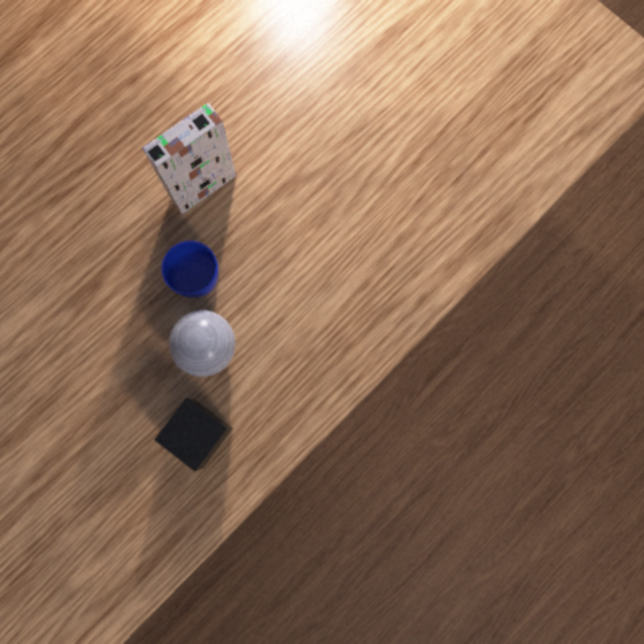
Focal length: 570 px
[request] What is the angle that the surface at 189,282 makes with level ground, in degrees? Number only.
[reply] 0
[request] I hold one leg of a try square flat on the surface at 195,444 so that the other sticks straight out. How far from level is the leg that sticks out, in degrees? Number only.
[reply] 90
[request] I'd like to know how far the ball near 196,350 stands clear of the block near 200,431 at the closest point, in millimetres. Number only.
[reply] 23
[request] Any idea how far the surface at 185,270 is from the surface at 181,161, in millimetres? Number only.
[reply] 126
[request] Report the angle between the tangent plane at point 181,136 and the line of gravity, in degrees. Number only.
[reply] 90
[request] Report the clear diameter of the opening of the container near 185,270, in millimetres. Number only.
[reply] 55
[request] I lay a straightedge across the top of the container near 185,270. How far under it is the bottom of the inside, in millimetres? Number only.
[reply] 27
